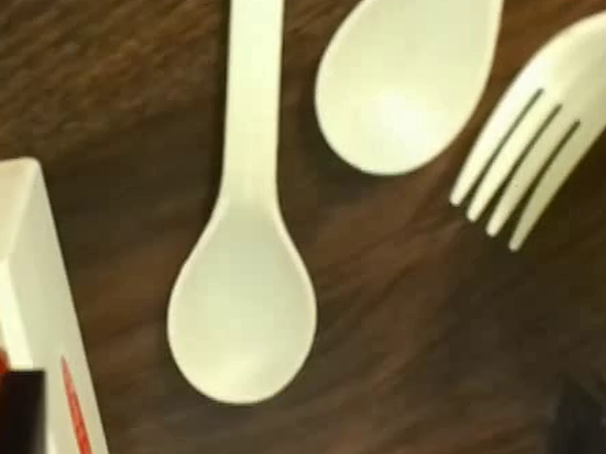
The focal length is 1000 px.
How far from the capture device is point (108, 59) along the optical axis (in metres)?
0.231

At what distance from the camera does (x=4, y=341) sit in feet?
0.614

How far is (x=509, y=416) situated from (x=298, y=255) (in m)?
0.078

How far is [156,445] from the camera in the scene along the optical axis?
10.85 inches

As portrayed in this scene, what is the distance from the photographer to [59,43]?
0.228 m

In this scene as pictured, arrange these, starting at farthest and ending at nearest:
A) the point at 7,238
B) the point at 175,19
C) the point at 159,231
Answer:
the point at 159,231, the point at 175,19, the point at 7,238

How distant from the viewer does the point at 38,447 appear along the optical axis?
0.445 ft

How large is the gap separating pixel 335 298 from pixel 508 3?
3.17 inches

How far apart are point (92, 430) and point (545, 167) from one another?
0.419 feet

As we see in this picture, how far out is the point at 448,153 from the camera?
25.2 centimetres

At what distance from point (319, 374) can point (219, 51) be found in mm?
92

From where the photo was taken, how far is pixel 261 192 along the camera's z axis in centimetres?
24.9

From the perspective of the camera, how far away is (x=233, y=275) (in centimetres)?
25.7

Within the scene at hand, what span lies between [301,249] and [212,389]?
46 mm

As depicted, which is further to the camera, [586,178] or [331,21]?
[586,178]

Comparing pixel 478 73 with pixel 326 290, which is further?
pixel 326 290

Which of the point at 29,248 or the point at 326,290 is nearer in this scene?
the point at 29,248

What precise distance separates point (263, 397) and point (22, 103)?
4.02 inches

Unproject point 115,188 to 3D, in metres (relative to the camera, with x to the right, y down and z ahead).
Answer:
(-0.046, -0.010, 0.243)

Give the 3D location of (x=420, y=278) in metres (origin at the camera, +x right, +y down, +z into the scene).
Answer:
(0.029, 0.013, 0.266)

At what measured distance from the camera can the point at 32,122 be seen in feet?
0.766

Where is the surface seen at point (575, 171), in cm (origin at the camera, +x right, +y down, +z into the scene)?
(6.3, -1.3, 26.0)

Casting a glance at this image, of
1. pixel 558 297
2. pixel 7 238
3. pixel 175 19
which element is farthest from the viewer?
pixel 558 297
